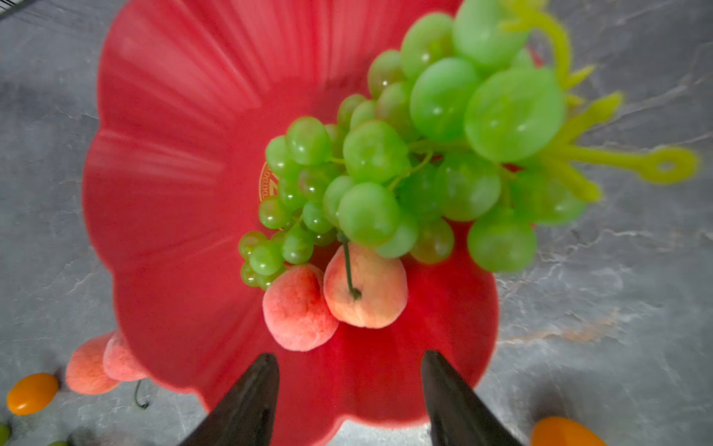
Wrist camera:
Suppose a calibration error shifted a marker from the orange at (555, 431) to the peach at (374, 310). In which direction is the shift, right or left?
left
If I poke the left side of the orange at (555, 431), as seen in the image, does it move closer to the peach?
no
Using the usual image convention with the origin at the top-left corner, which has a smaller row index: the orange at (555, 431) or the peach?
the peach
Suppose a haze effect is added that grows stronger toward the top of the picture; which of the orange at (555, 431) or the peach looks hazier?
the peach
